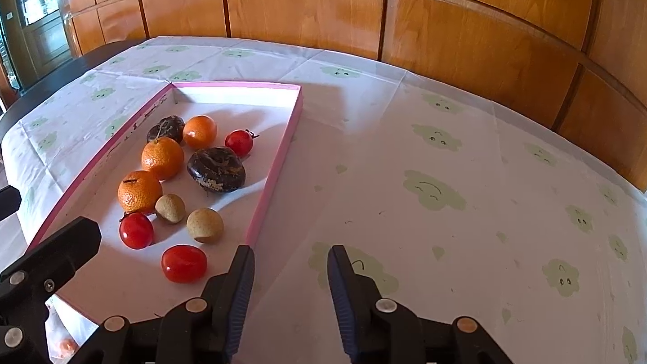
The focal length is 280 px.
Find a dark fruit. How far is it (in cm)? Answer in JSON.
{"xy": [217, 168], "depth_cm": 21.2}
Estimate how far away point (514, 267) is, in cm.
17.5
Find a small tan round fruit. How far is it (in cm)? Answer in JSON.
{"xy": [205, 225], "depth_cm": 18.5}
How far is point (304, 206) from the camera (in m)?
0.227
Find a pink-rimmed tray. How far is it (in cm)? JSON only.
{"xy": [125, 282], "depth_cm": 16.9}
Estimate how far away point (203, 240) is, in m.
0.186
